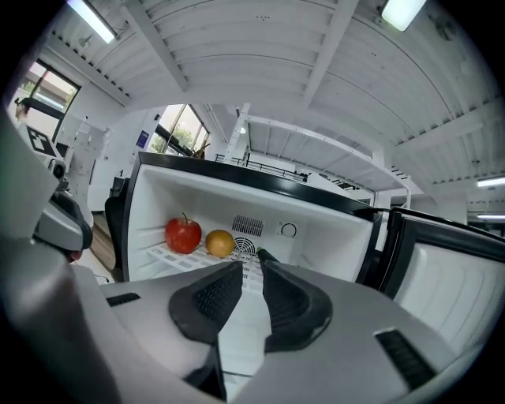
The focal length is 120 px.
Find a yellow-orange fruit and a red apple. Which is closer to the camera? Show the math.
Yellow-orange fruit: pixel (220, 242), depth ≈ 24.0 cm
Red apple: pixel (181, 234), depth ≈ 20.8 cm
Comparison: 20.8 < 24.0
Answer: red apple
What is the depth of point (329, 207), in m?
0.14
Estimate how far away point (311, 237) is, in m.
0.29
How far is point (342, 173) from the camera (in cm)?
123.5
